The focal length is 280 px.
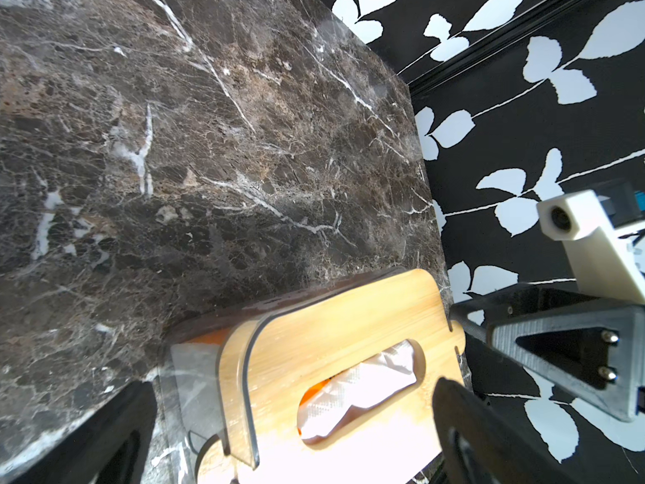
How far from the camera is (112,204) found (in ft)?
0.580

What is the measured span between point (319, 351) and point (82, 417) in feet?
0.450

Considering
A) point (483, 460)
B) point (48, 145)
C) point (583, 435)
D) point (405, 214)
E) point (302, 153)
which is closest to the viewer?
point (483, 460)

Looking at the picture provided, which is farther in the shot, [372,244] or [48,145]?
[372,244]

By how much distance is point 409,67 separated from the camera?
0.720 m

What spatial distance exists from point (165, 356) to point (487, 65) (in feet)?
2.792

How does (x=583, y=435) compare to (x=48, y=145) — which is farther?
(x=583, y=435)

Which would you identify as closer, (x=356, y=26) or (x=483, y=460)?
(x=483, y=460)

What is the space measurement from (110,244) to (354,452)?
0.191 metres

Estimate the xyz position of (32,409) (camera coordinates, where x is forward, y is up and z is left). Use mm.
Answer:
(133, -81, 149)

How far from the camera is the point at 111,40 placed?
19.4cm

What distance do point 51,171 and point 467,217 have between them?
767 mm

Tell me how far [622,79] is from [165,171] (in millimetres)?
790

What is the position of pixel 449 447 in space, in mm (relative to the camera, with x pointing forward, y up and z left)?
(95, -60, -39)

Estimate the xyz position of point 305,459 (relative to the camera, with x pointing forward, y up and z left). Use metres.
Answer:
(0.146, -0.103, 0.010)

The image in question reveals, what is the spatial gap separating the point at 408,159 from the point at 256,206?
0.449 meters

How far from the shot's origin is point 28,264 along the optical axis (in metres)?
0.140

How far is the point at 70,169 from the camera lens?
0.162m

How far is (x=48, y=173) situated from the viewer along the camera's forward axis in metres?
0.153

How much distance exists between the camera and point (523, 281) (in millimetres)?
660

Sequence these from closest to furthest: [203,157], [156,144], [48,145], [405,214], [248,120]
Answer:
1. [48,145]
2. [156,144]
3. [203,157]
4. [248,120]
5. [405,214]

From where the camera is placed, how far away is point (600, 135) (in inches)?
23.01

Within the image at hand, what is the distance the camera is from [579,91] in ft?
1.976
